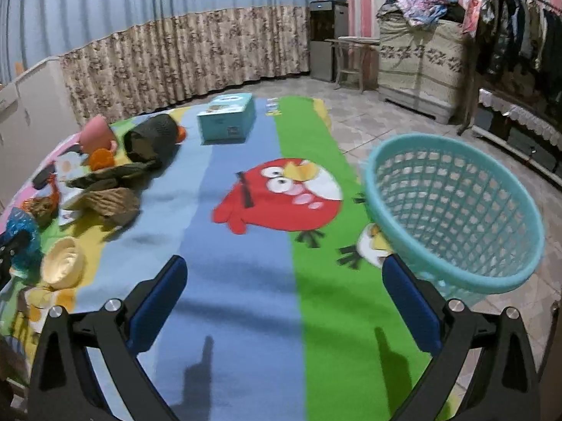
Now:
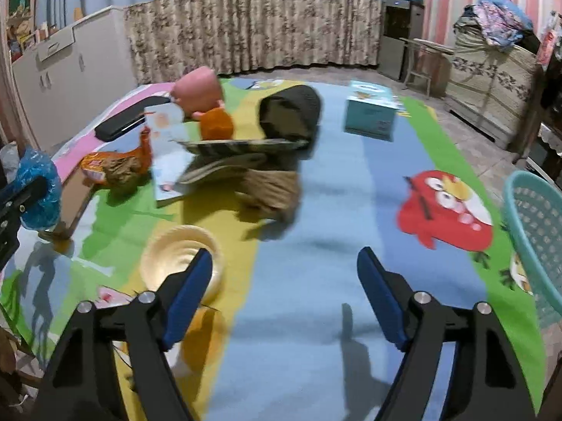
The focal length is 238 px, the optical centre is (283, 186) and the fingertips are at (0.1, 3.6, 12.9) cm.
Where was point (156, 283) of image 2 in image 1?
[52, 279]
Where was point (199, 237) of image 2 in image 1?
[72, 244]
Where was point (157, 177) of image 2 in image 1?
[61, 209]
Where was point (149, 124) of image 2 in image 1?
[58, 171]
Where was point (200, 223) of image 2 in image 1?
[80, 236]
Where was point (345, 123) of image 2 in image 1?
[203, 137]
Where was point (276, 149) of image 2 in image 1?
[120, 173]
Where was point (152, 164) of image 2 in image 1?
[61, 200]
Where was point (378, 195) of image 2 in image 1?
[203, 194]
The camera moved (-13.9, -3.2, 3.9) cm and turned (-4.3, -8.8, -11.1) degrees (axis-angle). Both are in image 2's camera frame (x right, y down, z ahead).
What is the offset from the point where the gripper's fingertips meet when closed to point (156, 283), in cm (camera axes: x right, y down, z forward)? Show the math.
Match in image 1: (52, 279)
Lens distortion: too large to triangulate
Depth ≈ 13.6 cm
Right of the camera ≈ -8.7 cm
Down from the camera ≈ 6.7 cm
From the fingertips = (right, down, depth) - fingertips = (-8.7, 6.7, 13.6) - (0.1, 3.6, 12.9) = (-8.8, 3.1, 0.7) cm
Between the fingers? no
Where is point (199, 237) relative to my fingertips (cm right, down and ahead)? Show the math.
Match in image 1: (72, 244)
Lens distortion: too large to triangulate
Depth ≈ 16.6 cm
Right of the camera ≈ -6.3 cm
Down from the camera ≈ 3.8 cm
From the fingertips = (right, down, depth) - fingertips = (-6.3, 3.8, 16.6) - (0.1, 3.6, 12.9) = (-6.4, 0.2, 3.7) cm
Between the fingers? no
